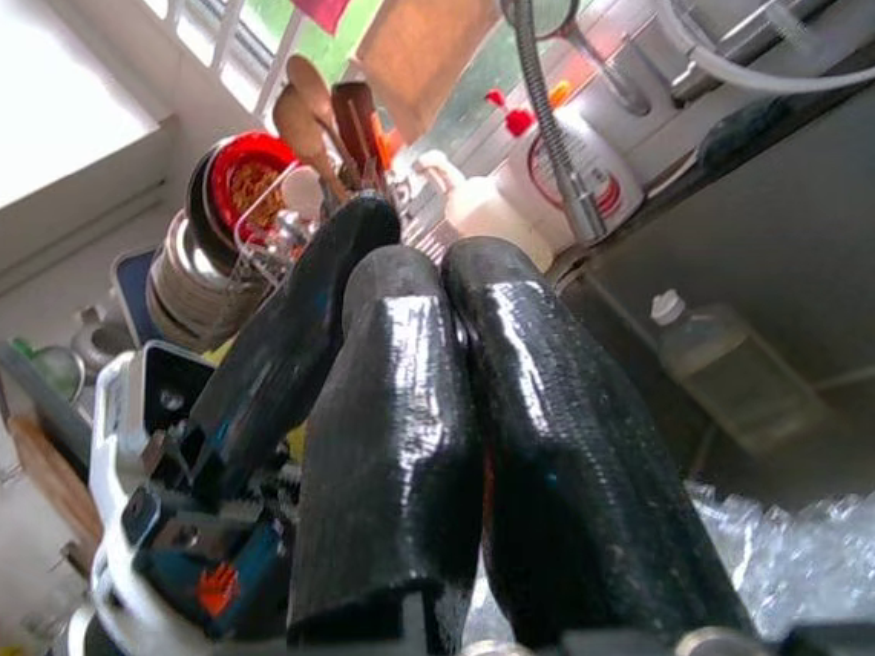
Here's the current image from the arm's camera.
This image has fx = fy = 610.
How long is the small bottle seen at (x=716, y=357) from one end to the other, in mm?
164 mm

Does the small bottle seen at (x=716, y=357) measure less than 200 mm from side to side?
Yes

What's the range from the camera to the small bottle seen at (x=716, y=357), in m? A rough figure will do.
0.52 m

